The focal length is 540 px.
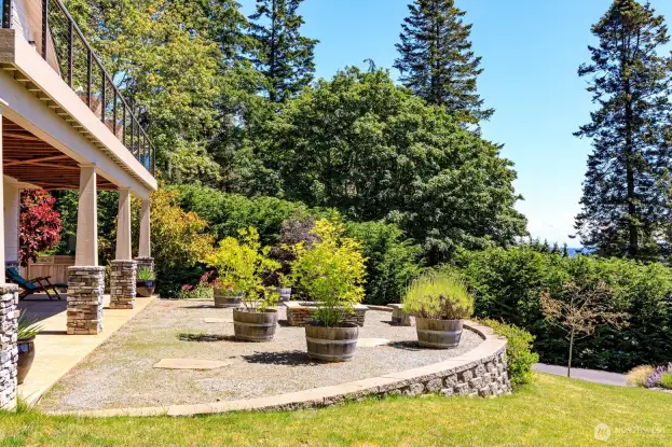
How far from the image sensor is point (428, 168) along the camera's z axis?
24112 mm

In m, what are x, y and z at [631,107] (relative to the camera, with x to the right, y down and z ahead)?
(15.94, -6.28, 29.29)

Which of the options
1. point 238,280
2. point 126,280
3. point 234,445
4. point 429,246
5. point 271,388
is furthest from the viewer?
point 429,246

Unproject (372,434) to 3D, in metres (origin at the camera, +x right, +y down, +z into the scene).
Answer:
(0.31, 1.80, 4.62)

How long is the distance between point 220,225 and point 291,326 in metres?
8.01

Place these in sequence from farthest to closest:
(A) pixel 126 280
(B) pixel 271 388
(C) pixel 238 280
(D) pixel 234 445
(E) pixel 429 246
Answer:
1. (E) pixel 429 246
2. (A) pixel 126 280
3. (C) pixel 238 280
4. (B) pixel 271 388
5. (D) pixel 234 445

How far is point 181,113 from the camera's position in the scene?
959 inches

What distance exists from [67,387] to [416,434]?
145 inches

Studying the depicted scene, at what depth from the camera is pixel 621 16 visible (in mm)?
28924

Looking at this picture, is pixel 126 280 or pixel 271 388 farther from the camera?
pixel 126 280

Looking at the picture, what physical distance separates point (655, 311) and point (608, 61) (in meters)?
21.2

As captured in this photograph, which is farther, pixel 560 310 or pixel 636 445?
pixel 560 310

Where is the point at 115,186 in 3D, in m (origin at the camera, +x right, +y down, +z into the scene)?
(-5.54, -0.92, 13.62)

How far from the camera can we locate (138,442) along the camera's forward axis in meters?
4.02

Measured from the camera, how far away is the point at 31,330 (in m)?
5.67

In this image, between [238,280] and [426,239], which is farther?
[426,239]

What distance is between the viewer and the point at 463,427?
5149 mm

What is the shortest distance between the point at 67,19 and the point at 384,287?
11.5 meters

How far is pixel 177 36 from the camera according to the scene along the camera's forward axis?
84.0ft

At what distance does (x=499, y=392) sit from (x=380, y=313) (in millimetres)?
6048

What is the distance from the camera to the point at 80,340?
8092mm

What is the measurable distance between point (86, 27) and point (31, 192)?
9.39 m

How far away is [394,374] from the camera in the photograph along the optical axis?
638cm
